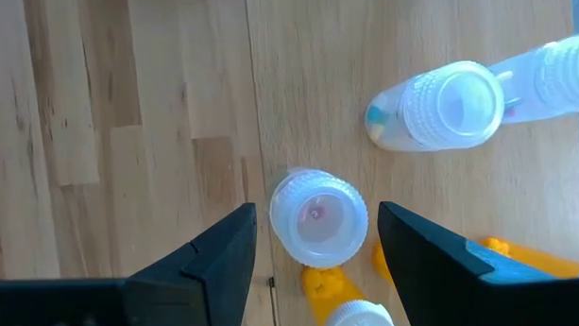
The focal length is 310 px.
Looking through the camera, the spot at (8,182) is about 0.274 m away.
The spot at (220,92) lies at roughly 0.297 m from the camera.
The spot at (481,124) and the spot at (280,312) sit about 0.130 m from each other.
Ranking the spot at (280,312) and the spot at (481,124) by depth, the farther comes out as the spot at (280,312).
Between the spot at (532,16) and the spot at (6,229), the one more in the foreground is the spot at (532,16).
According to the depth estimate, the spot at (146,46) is 0.288 m from the camera.
